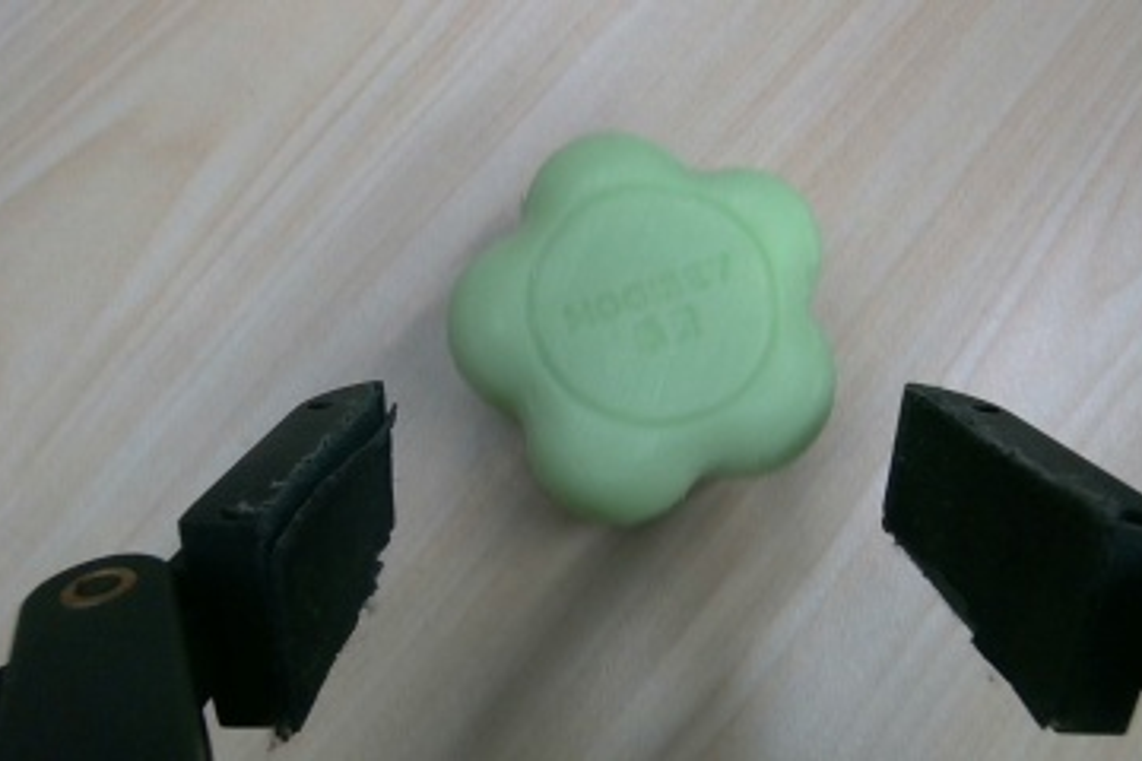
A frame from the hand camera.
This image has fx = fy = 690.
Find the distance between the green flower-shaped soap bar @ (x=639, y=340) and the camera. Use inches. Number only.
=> 4.1
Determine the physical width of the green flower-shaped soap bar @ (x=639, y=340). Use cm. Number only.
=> 6.0
